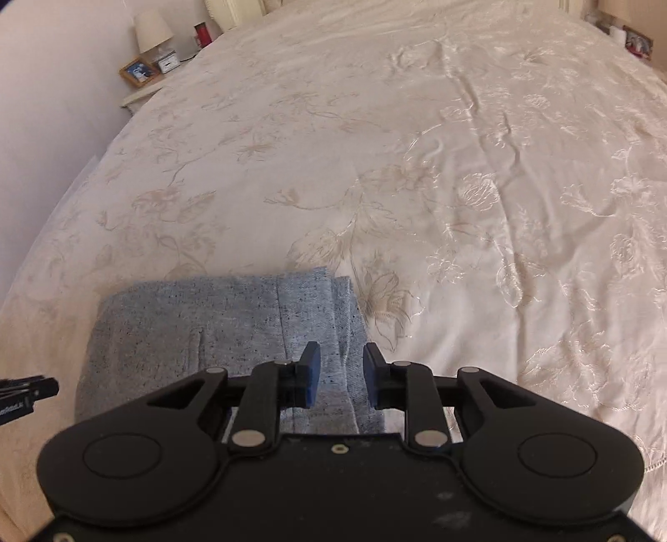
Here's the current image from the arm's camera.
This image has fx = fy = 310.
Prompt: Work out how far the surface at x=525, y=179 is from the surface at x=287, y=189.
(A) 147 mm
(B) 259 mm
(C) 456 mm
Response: B

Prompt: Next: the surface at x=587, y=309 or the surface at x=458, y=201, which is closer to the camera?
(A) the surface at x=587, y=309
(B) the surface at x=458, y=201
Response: A

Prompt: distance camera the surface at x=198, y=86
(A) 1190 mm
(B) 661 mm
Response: B

